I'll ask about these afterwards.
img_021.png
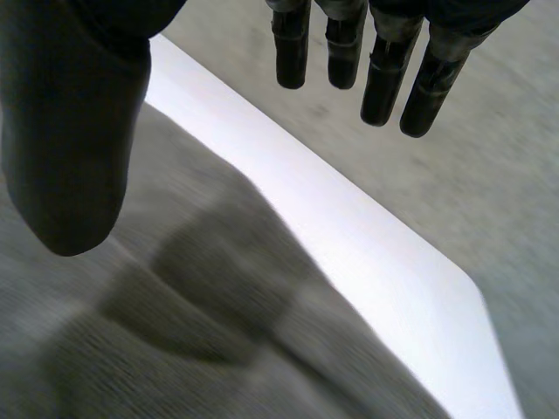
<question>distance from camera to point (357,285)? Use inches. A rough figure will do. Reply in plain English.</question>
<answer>Somewhere near 16 inches.</answer>
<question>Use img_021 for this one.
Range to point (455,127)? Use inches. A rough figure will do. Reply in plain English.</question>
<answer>It's about 23 inches away.</answer>
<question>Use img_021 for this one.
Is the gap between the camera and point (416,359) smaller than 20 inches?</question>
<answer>yes</answer>
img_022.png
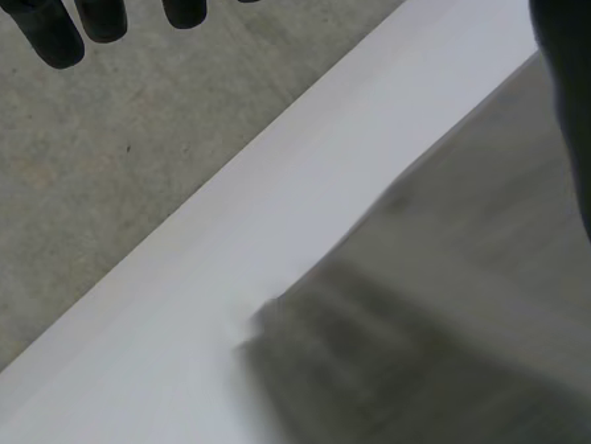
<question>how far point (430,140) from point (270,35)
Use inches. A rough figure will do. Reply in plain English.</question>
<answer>I get 15 inches.</answer>
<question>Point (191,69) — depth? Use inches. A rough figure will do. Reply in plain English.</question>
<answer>I'd say 26 inches.</answer>
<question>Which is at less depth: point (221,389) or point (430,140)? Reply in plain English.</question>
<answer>Point (221,389) is closer to the camera.</answer>
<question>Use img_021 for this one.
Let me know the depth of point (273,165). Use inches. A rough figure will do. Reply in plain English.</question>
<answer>About 21 inches from the camera.</answer>
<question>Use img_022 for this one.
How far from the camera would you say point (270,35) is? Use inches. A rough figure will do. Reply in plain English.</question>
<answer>Depth: 27 inches.</answer>
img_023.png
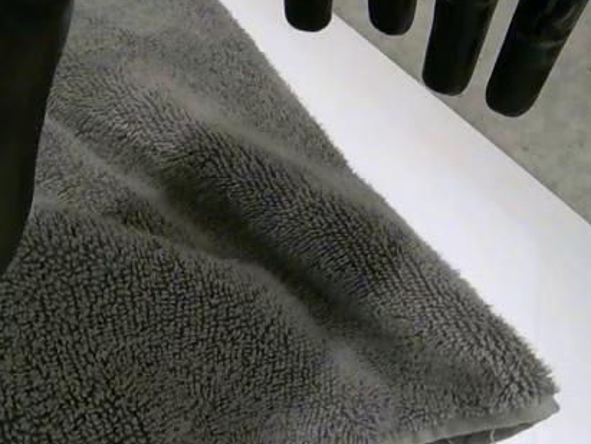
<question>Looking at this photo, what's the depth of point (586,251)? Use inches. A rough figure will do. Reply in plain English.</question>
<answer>Point (586,251) sits about 23 inches away.</answer>
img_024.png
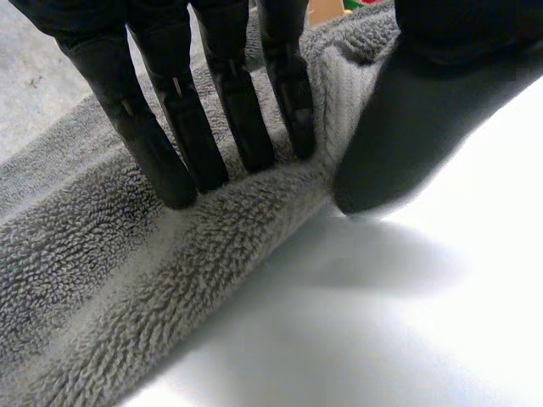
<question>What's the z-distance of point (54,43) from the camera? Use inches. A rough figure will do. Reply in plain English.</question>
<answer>I'd estimate 24 inches.</answer>
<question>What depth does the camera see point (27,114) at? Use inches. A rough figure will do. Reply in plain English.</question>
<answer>I'd say 23 inches.</answer>
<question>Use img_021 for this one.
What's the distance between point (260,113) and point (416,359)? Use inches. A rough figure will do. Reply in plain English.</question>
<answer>Best guess: 20 inches.</answer>
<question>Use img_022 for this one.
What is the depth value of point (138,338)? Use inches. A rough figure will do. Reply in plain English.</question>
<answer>I'd estimate 18 inches.</answer>
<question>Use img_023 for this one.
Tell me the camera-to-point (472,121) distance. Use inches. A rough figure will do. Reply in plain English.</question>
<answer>26 inches.</answer>
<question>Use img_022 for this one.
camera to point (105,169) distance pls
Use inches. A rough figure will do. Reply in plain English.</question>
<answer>The depth is 25 inches.</answer>
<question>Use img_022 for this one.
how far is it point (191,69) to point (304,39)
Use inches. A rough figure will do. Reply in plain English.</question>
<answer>Close to 7 inches.</answer>
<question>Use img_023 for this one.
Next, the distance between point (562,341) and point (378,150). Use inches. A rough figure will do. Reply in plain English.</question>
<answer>Looks like 8 inches.</answer>
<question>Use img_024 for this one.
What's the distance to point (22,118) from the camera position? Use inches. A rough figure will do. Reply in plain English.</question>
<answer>23 inches.</answer>
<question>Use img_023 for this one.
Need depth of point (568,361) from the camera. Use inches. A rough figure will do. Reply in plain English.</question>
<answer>That's 16 inches.</answer>
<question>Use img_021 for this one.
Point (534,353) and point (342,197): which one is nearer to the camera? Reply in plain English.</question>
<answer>Point (342,197).</answer>
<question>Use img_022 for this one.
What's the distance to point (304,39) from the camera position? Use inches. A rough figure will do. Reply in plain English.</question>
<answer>The camera is 28 inches from point (304,39).</answer>
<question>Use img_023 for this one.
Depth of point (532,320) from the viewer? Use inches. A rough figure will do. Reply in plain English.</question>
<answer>About 16 inches from the camera.</answer>
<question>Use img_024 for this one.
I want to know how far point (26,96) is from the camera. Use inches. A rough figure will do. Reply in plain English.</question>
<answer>23 inches, roughly.</answer>
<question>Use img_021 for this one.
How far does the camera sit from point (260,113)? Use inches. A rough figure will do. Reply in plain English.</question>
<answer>27 inches.</answer>
